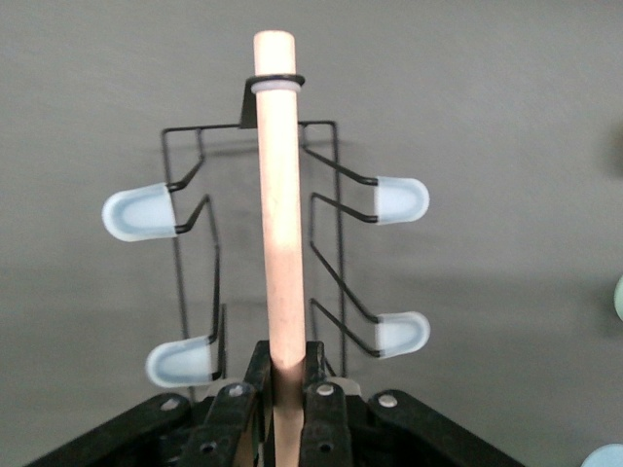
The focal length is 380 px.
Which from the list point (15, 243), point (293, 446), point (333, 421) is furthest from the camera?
point (15, 243)

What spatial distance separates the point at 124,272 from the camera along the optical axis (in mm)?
340

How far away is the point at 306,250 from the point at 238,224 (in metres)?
0.067

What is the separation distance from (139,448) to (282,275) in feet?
0.213

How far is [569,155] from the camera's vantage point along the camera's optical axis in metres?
0.366

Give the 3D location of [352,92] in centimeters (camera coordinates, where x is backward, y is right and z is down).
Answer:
(-33.7, 3.4, -13.0)

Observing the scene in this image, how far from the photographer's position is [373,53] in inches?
13.10

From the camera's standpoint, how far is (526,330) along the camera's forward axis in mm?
393

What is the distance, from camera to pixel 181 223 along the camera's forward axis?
1.118 ft

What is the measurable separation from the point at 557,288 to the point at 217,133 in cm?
37.1

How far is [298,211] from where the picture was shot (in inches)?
5.26

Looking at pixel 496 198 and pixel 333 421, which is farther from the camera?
pixel 496 198

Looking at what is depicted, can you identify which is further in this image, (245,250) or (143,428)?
(245,250)

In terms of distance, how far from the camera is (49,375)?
0.347 meters

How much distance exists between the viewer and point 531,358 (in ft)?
1.308

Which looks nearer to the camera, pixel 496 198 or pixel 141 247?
pixel 141 247

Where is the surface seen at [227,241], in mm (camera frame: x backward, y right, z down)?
(-346, -80, 4)

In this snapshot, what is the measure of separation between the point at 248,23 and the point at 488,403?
1.450 feet

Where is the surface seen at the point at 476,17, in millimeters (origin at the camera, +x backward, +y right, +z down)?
(-336, 146, -199)

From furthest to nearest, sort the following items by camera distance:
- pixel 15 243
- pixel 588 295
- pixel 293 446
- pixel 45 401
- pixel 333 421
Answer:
pixel 588 295 > pixel 45 401 > pixel 15 243 > pixel 293 446 > pixel 333 421

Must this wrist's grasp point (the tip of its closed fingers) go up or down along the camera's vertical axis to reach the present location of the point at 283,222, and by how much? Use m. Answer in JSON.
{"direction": "up", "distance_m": 0.068}

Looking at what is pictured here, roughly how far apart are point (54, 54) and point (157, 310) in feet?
0.760

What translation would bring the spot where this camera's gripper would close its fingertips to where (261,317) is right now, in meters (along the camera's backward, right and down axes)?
(-0.198, -0.041, 0.014)

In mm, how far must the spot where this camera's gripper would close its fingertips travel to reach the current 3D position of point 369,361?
234

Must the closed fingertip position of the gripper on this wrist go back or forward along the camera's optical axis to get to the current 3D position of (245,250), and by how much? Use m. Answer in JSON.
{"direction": "forward", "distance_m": 0.185}

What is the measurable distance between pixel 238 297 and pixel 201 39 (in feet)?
0.749

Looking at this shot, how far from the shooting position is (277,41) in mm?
120
